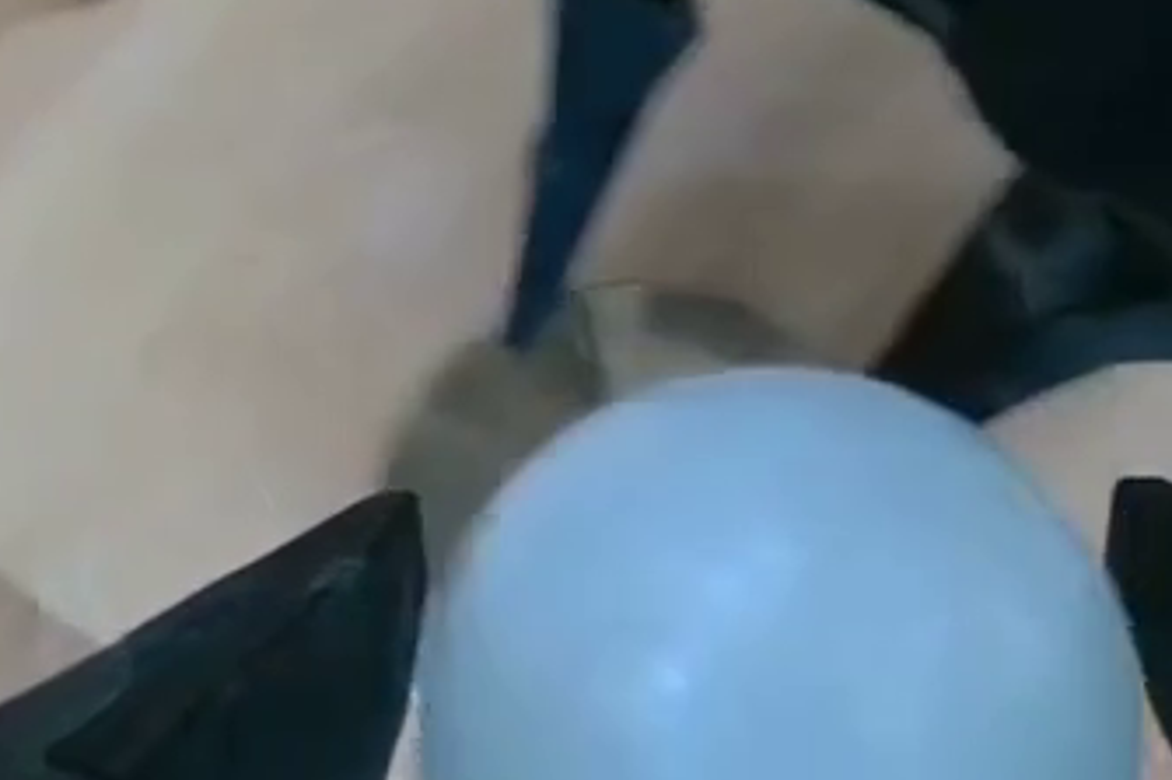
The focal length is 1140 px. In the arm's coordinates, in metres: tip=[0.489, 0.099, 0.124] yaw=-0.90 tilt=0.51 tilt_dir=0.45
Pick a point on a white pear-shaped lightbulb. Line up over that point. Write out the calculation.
White pear-shaped lightbulb: pixel (781, 690)
Going straight down, the gripper lands at: (784, 558)
Offset right in the image: about -0.003 m
Offset up in the image: about -0.010 m
Image right, in the arm's axes = (cos(yaw), sin(yaw)) = (cos(-0.90), sin(-0.90)) = (0.622, -0.783)
Image up, in the arm's axes = (-sin(yaw), cos(yaw)) = (0.783, 0.622)
Move = offset right * image right + offset up * image up = -0.003 * (0.622, -0.783) + (-0.010) * (0.783, 0.622) = (-0.010, -0.004) m
Target = tip + move = (0.489, 0.099) + (-0.010, -0.004) = (0.479, 0.095) m
Distance to move = sqrt((-0.010)^2 + (-0.004)^2) = 0.011 m
Lined up already (within 0.02 m)? 0.011 < 0.02, so yes
